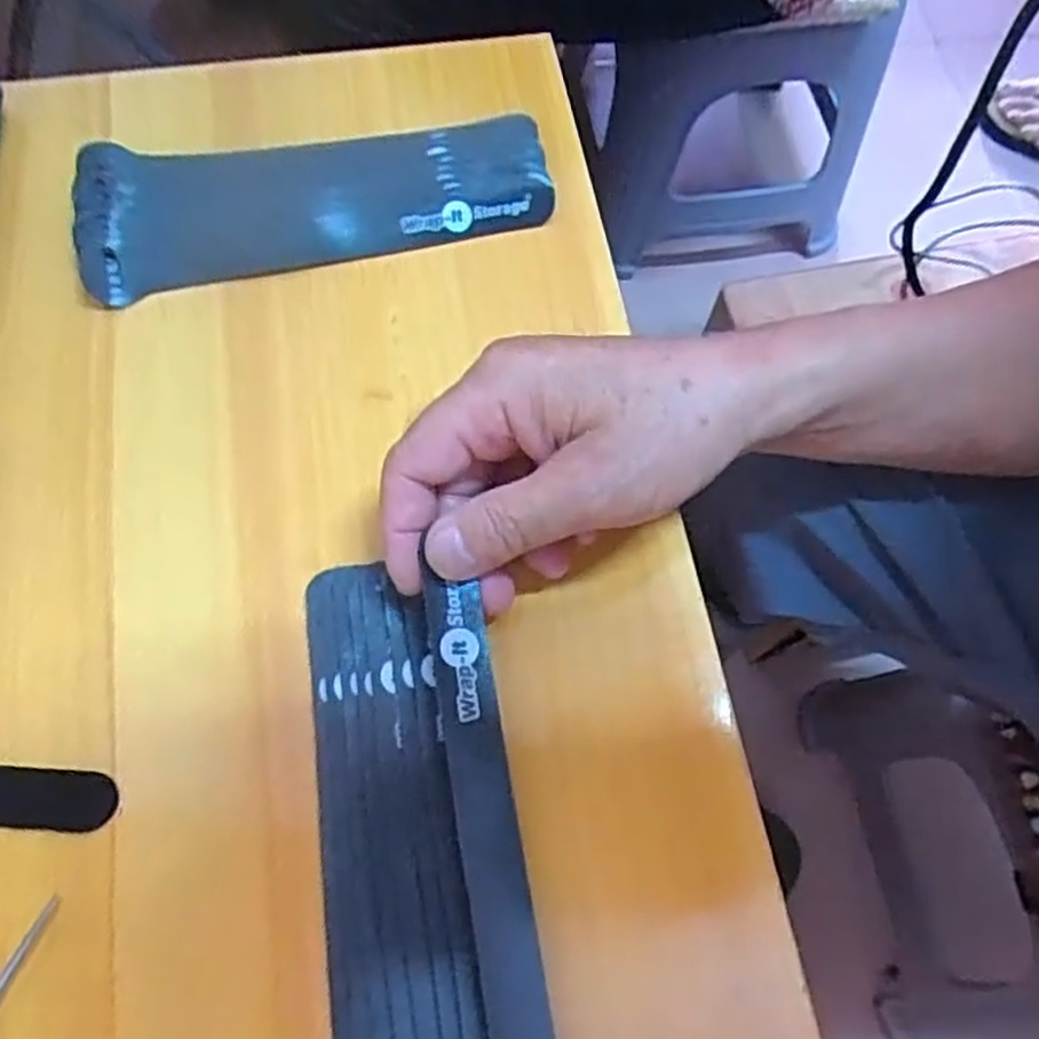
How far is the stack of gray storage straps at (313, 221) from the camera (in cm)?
37.6
